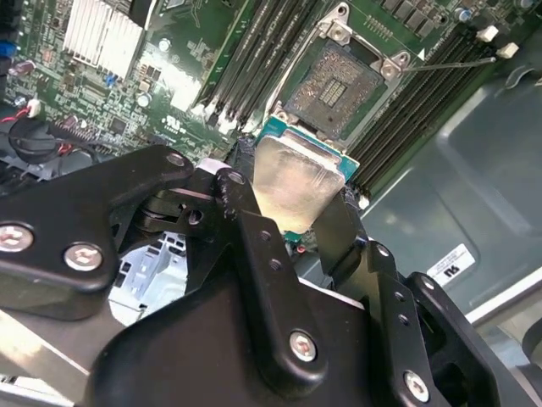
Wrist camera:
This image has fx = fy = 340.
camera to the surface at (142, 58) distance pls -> 0.242 meters.
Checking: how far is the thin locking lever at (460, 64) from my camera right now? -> 0.236 meters.
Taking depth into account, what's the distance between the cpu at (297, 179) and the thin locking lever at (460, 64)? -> 0.176 meters.
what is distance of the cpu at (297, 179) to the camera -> 0.146 meters.
